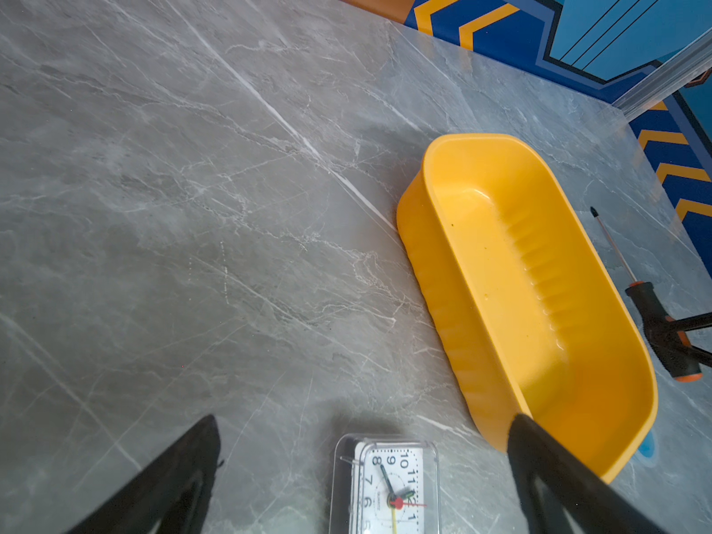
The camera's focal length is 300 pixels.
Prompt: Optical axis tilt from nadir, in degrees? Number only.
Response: 31

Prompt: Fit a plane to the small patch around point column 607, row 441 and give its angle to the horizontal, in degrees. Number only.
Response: 84

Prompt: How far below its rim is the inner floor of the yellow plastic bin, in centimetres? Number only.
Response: 6

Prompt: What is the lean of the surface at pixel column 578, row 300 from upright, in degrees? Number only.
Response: 5

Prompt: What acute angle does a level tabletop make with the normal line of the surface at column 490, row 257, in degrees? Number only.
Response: 90

